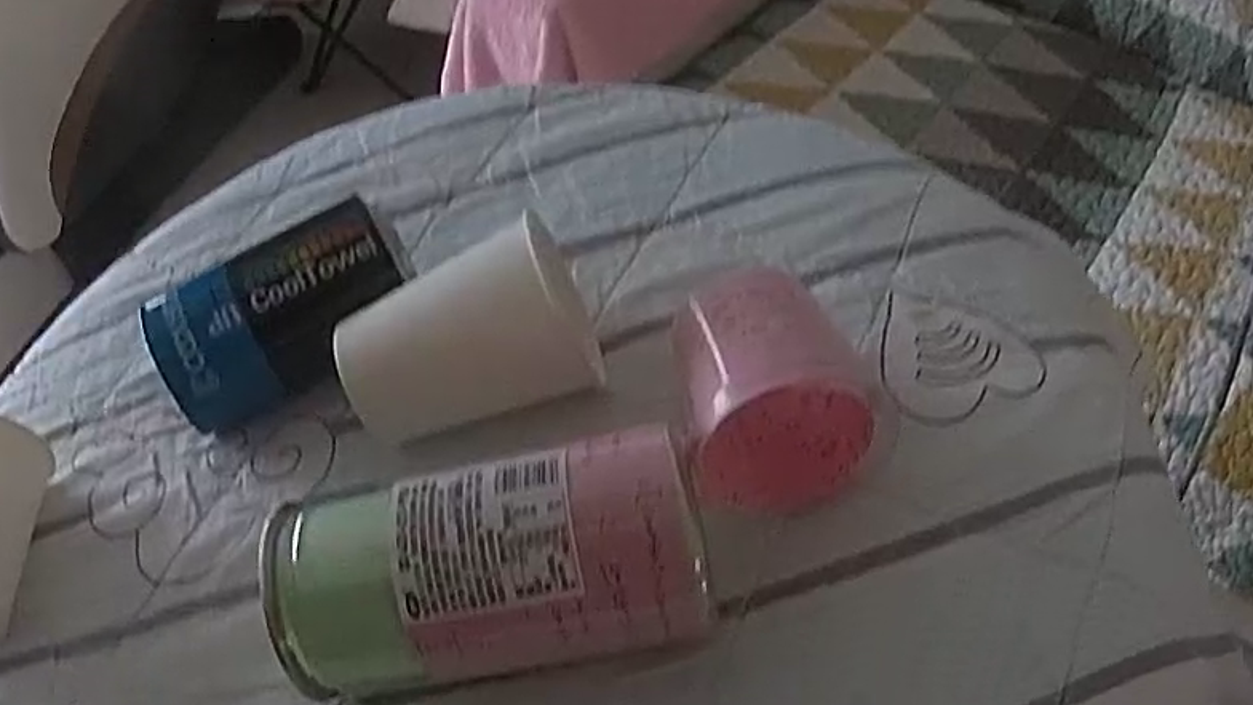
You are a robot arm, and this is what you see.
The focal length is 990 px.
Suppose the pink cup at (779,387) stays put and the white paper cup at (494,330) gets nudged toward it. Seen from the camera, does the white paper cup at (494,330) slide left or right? Right.
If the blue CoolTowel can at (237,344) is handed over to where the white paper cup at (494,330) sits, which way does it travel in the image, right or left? Right.
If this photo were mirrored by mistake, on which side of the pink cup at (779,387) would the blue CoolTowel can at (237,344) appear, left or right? Right.
